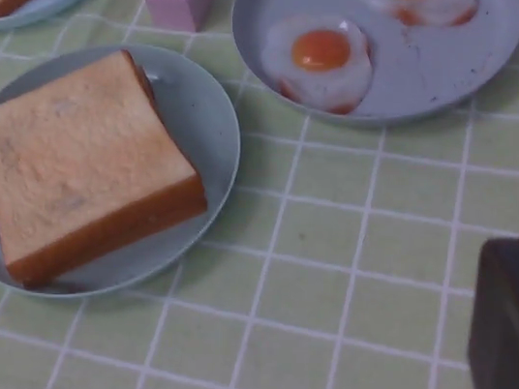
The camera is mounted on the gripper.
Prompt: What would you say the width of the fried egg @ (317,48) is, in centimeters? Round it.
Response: 7 centimeters

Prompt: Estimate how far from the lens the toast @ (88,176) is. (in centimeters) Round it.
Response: 51 centimeters

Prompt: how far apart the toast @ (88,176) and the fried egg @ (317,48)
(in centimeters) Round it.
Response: 17 centimeters

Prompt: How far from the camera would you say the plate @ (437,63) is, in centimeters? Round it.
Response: 55 centimeters

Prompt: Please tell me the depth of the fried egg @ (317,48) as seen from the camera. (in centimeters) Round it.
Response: 57 centimeters

